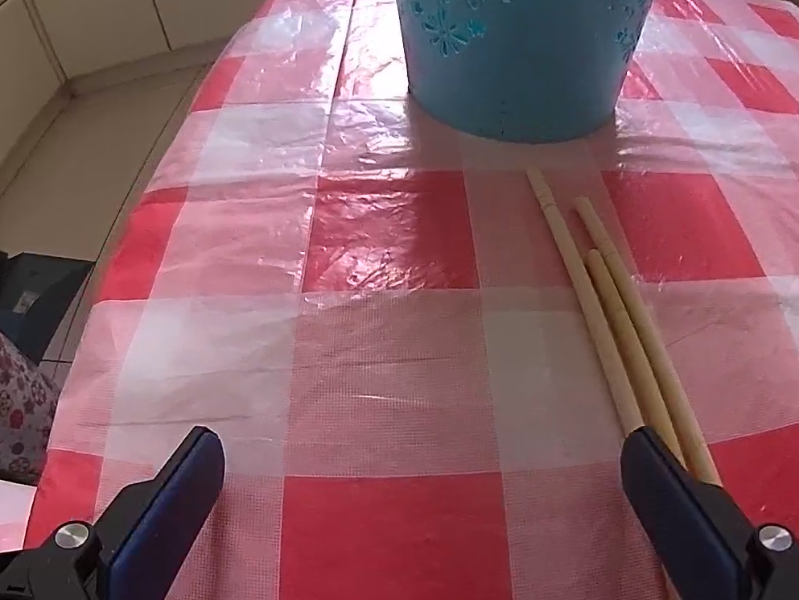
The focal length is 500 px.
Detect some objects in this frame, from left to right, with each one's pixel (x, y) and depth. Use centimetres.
- wooden stick: [652, 406]; 12.6 cm
- wooden stick: [698, 459]; 11.4 cm

